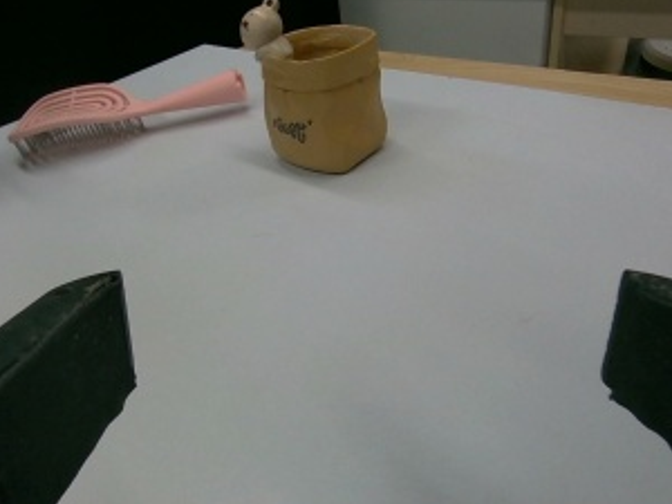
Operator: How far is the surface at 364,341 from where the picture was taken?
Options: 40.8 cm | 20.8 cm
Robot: 20.8 cm
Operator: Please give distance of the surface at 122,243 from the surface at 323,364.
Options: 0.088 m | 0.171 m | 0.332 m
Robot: 0.171 m
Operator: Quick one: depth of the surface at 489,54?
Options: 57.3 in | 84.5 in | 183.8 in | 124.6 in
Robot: 57.3 in
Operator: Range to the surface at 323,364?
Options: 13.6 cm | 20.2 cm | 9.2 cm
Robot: 20.2 cm
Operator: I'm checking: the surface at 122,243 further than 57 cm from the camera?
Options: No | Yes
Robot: No
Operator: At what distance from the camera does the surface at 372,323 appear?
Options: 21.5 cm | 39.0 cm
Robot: 21.5 cm
